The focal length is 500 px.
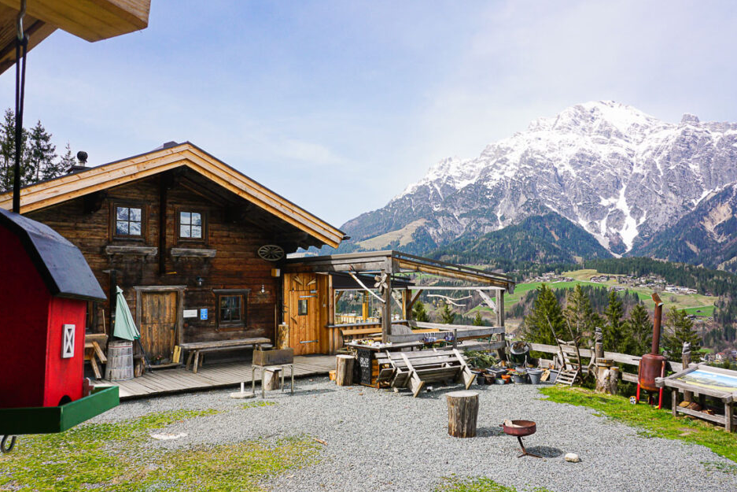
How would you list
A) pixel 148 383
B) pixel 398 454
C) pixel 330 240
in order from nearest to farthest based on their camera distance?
pixel 398 454
pixel 148 383
pixel 330 240

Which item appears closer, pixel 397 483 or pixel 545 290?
pixel 397 483

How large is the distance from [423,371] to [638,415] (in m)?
5.17

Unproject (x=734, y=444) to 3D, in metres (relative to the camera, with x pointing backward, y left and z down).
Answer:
(-9.56, -7.00, 3.79)

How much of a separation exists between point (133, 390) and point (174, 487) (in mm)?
6106

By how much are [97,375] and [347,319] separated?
11.0m

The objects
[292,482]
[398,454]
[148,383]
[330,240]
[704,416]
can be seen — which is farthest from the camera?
[330,240]

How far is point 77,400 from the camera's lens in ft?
5.36

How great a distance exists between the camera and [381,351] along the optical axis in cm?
1424

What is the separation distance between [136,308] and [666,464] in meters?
13.3

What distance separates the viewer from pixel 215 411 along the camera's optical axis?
11.1 meters

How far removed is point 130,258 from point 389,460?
398 inches

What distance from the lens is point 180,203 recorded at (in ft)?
50.9

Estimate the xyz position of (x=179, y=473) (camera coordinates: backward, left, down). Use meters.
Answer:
(-7.35, 2.80, 3.36)

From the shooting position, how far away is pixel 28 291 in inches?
65.2

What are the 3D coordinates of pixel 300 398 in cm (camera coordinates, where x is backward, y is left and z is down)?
(-1243, 170, 382)

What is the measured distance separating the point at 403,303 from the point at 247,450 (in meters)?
11.9

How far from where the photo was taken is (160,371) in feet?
48.6

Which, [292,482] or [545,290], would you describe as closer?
[292,482]

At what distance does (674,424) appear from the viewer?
1085 cm

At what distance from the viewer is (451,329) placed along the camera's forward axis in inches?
718

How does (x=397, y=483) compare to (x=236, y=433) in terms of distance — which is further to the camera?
(x=236, y=433)

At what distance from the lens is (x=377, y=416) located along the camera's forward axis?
11.0m
